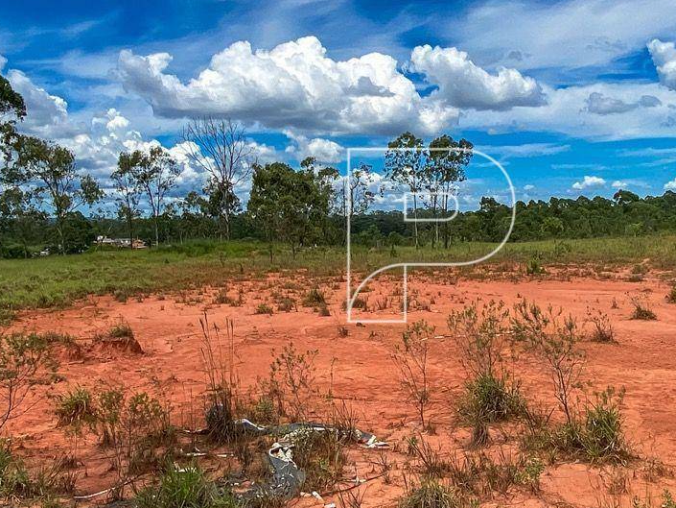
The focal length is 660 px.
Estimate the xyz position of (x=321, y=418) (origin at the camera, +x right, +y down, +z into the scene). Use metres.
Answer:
(-0.14, 1.65, 6.95)

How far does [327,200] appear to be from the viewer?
42.2 metres

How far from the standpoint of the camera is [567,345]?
8.88 meters

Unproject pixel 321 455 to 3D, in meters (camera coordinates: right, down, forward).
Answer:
(-0.11, 1.68, 5.77)

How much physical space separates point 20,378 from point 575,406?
6335mm

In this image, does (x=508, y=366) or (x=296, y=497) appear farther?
(x=508, y=366)

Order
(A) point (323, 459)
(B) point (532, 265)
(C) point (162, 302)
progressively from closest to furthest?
1. (A) point (323, 459)
2. (C) point (162, 302)
3. (B) point (532, 265)

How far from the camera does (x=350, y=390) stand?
26.9 ft

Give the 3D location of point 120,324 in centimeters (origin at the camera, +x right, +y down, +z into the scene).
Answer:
(-409, 129, 1318)

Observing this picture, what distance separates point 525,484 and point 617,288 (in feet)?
46.9

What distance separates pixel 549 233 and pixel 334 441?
50.0 meters

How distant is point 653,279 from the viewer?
65.2ft

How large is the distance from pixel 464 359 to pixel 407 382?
95 centimetres

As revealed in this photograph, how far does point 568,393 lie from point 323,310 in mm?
7739

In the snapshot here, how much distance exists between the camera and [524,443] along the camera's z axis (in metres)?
5.85

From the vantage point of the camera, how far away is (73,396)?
738cm

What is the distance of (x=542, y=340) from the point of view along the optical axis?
27.3 ft

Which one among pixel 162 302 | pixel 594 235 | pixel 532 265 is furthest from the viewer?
pixel 594 235

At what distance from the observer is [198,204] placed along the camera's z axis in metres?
46.5

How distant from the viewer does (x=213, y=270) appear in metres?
26.8

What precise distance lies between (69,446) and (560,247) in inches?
1183

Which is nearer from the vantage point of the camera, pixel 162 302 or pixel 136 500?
pixel 136 500
